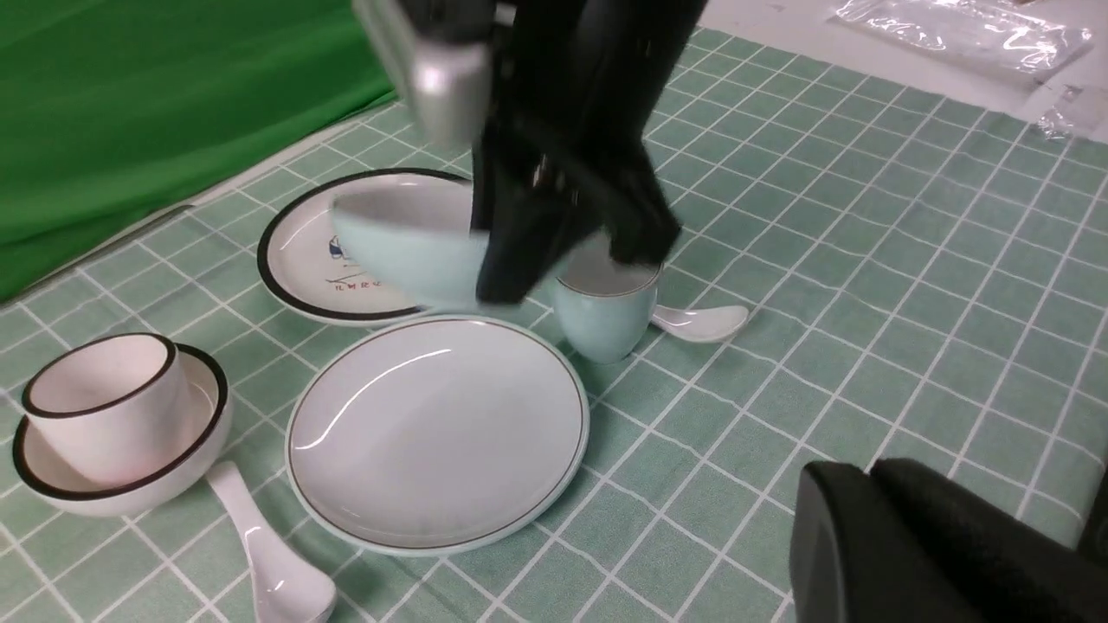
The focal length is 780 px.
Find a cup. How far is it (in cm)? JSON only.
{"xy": [140, 418], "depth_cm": 40.5}
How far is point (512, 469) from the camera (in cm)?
46.0
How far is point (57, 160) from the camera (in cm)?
59.0
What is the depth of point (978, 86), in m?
0.796
